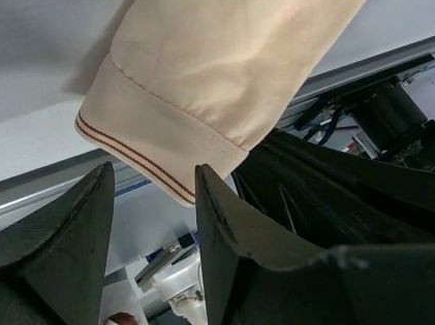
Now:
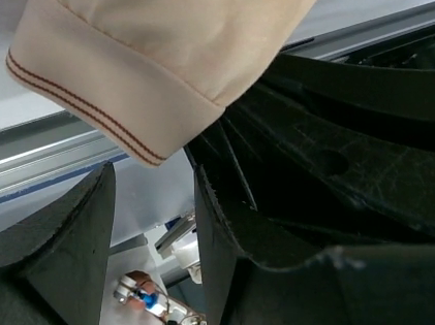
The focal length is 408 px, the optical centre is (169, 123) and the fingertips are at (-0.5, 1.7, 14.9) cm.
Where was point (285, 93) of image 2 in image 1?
[280, 146]
